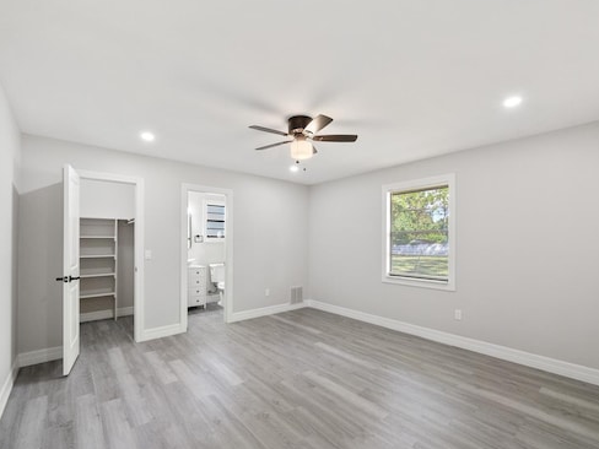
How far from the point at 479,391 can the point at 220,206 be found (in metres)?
5.64

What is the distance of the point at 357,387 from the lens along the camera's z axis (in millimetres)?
2982

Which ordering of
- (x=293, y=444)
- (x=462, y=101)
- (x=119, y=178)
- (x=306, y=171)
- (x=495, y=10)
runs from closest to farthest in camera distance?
1. (x=495, y=10)
2. (x=293, y=444)
3. (x=462, y=101)
4. (x=119, y=178)
5. (x=306, y=171)

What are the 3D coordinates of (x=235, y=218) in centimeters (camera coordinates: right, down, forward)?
(-109, -10, 530)

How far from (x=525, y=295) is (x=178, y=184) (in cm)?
475

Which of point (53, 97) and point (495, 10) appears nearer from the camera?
point (495, 10)

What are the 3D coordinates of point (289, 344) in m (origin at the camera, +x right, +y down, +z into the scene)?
(-0.13, 1.57, 4.15)

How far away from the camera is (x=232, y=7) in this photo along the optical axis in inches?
61.8

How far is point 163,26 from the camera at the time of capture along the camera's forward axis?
5.64ft

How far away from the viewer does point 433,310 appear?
432 centimetres

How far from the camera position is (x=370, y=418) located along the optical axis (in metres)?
2.47

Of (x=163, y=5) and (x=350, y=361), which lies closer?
(x=163, y=5)

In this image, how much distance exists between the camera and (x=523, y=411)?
255 centimetres

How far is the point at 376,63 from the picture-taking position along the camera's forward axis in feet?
6.69

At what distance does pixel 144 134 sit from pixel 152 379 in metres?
2.61

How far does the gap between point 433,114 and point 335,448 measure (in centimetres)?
286

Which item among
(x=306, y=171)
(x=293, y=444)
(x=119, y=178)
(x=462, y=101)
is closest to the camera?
(x=293, y=444)

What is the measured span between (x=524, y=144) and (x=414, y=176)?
142 cm

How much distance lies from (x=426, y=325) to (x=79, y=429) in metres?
3.98

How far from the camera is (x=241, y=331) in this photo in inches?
185

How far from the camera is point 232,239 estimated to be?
5.24 metres

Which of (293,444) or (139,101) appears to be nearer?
(293,444)

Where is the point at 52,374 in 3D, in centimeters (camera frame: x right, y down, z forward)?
(-255, 154, 329)
